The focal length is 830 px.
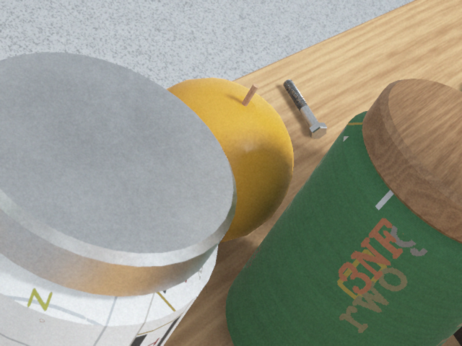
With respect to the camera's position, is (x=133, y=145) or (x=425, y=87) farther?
(x=425, y=87)

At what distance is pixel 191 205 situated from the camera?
0.651 feet

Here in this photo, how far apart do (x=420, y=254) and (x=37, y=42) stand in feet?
5.118

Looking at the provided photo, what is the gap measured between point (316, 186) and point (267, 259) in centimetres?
3.8

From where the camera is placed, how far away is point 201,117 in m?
0.323

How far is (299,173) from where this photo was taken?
435 millimetres

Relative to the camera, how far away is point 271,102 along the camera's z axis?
47.1cm

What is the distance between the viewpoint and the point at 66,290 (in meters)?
0.184

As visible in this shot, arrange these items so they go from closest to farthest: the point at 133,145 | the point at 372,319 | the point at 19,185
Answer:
the point at 19,185 → the point at 133,145 → the point at 372,319

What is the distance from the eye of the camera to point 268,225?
39.4 cm

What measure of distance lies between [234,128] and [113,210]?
143 millimetres

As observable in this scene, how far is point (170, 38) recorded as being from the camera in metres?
1.966

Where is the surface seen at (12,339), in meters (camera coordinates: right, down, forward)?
(-0.050, 0.038, 0.189)

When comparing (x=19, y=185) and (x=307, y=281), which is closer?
(x=19, y=185)

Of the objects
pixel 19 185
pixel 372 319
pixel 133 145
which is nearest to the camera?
pixel 19 185

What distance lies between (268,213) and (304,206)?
4.7 centimetres

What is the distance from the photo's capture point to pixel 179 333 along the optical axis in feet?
1.058

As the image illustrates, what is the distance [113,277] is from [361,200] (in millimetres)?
111

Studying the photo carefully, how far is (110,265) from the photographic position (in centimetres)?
17.7

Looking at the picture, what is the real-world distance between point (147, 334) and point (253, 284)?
120 millimetres

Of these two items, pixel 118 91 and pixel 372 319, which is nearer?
pixel 118 91

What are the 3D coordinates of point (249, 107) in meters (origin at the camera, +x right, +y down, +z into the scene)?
(0.007, -0.026, 0.334)

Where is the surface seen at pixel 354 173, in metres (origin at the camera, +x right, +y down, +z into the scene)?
(0.040, 0.000, 0.271)
